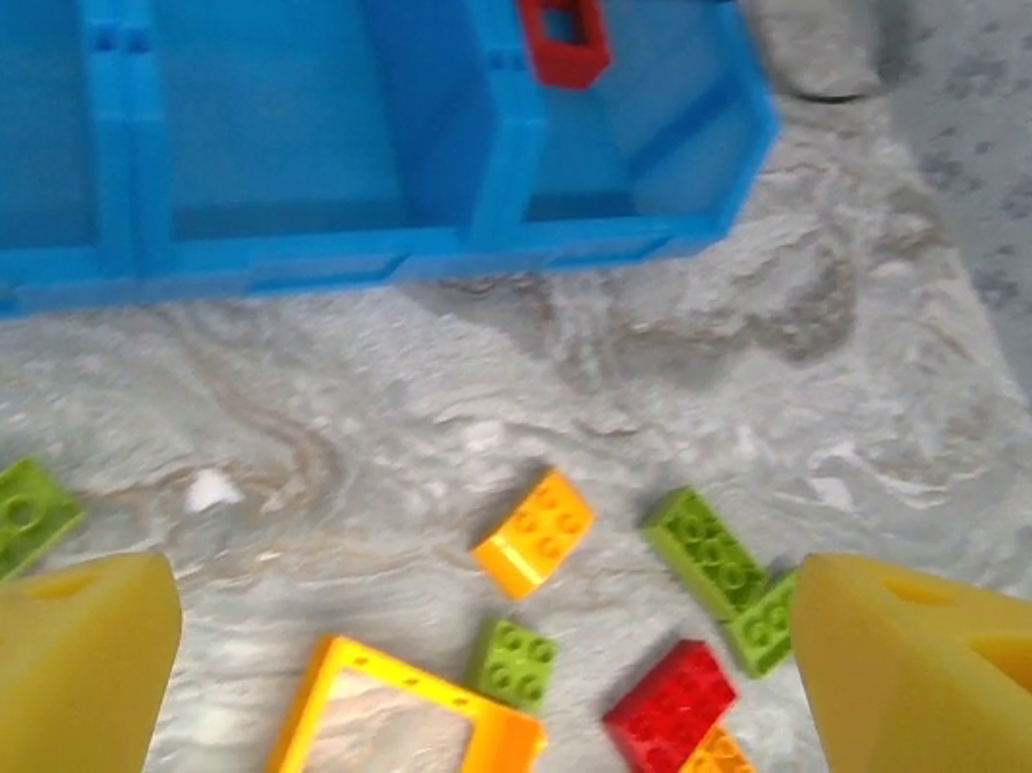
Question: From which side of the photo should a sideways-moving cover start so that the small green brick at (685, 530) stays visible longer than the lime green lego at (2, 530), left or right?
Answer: left

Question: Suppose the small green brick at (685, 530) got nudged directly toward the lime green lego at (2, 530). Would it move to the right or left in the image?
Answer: left

